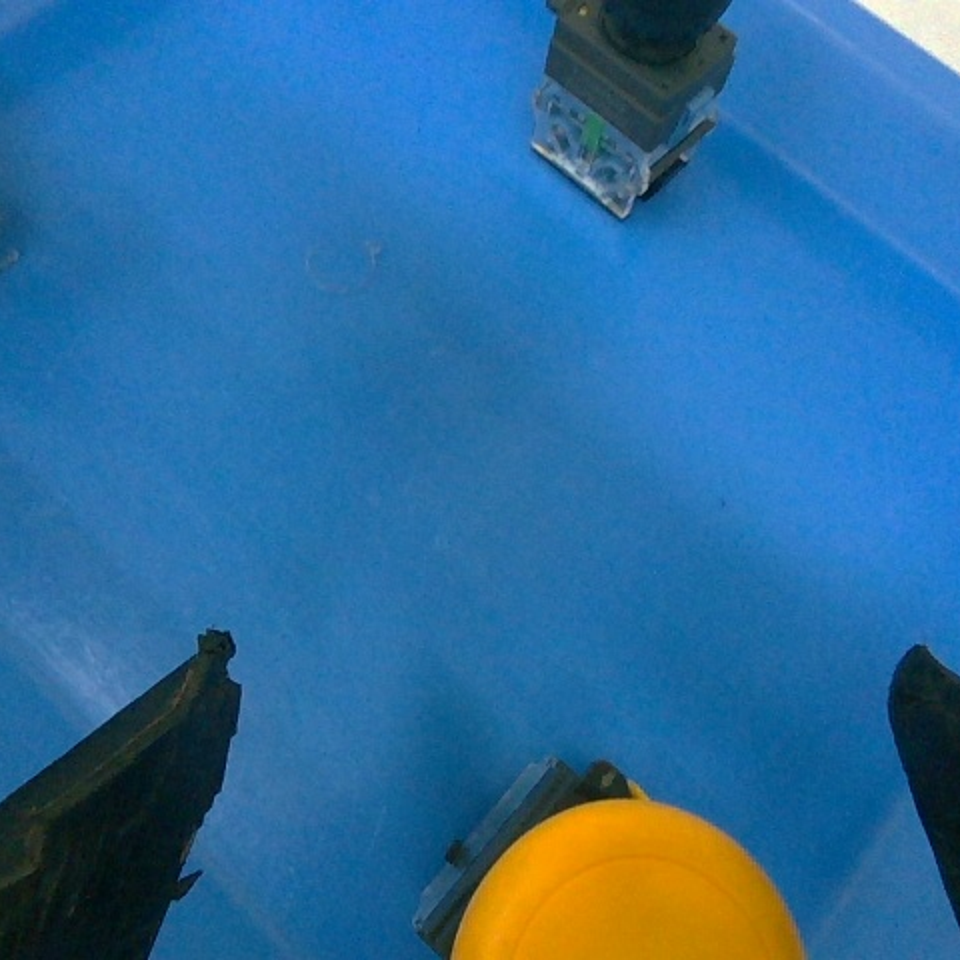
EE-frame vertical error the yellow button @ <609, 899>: down 5 mm
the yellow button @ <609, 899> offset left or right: right 3 mm
